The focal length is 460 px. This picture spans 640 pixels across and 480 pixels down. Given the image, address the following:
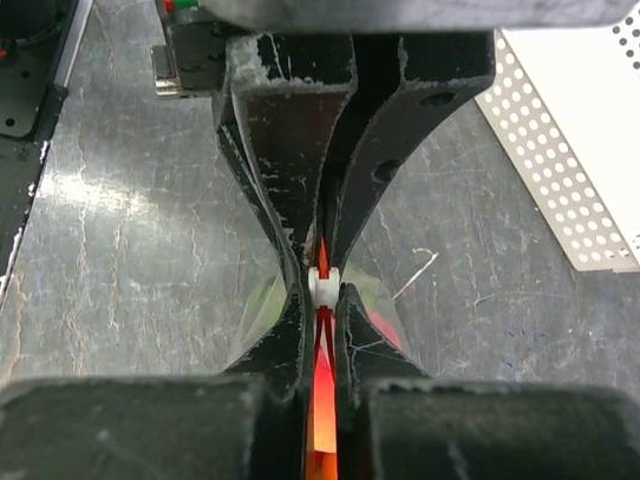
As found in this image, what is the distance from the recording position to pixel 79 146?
359mm

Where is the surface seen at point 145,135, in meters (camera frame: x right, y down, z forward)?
(-0.140, -0.084, 0.372)

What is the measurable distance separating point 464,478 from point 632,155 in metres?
0.574

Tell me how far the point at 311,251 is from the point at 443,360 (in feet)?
0.989

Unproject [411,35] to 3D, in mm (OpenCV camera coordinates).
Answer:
(17, -37, 82)

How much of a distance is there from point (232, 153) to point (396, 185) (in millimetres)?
279

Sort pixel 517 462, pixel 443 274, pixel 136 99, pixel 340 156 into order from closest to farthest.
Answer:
pixel 517 462, pixel 340 156, pixel 136 99, pixel 443 274

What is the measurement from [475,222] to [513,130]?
94 millimetres

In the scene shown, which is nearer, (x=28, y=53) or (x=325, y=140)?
(x=325, y=140)

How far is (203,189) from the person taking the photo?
14.83 inches

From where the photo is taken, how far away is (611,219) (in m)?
0.376

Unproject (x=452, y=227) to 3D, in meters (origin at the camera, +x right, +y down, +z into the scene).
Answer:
(0.124, -0.012, 0.425)

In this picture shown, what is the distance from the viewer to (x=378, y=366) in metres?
0.083

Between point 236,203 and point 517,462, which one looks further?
point 236,203

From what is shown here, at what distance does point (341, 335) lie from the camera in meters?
0.100

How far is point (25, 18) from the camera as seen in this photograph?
0.328 m

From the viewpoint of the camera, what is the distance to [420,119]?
0.325ft

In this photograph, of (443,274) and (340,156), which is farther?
(443,274)

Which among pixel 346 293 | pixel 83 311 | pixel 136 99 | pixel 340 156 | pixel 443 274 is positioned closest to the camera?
pixel 340 156

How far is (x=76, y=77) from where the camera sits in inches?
14.42

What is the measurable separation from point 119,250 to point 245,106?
1.014ft

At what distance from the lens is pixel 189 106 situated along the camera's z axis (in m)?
0.384

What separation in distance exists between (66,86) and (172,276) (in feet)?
0.562
